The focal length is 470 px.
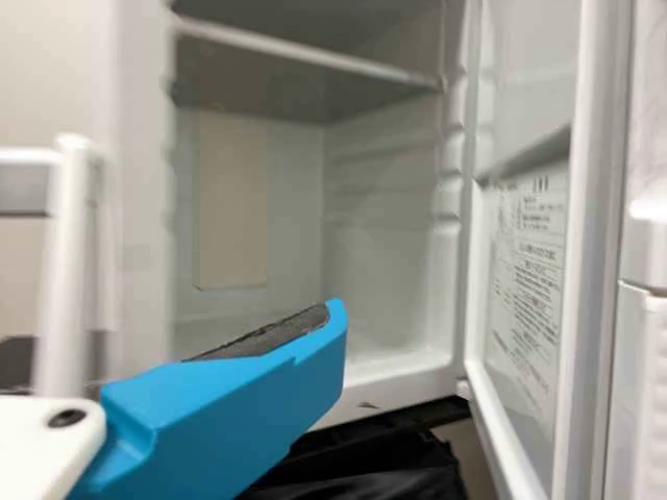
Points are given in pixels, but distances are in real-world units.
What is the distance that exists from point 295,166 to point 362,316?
22.9 centimetres

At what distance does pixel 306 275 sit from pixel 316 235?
0.191ft

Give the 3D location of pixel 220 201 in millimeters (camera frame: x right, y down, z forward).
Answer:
(-147, -62, 613)

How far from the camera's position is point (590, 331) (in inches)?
7.29

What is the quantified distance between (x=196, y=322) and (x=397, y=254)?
0.906 ft

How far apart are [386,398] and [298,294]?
0.925 feet

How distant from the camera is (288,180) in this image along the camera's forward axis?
65.1 cm

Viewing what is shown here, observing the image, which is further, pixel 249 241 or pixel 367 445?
pixel 249 241

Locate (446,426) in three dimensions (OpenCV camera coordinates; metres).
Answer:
(0.109, 0.171, 0.454)

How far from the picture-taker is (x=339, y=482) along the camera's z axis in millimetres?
400

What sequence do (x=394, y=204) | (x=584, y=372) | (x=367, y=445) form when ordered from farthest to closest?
1. (x=394, y=204)
2. (x=367, y=445)
3. (x=584, y=372)

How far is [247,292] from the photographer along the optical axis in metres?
0.64

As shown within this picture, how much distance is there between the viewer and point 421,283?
523 mm

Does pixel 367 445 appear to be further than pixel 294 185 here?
No

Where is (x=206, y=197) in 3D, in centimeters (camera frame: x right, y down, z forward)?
(-16.3, -6.7, 60.6)

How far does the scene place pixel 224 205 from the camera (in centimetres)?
61.5

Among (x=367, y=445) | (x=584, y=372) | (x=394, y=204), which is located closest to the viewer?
(x=584, y=372)

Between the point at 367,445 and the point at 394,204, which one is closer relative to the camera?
the point at 367,445

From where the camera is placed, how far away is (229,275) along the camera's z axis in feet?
2.05

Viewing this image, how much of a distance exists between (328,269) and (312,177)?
0.434 ft

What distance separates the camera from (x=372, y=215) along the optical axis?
59.5 cm

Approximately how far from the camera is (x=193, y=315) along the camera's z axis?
2.009ft
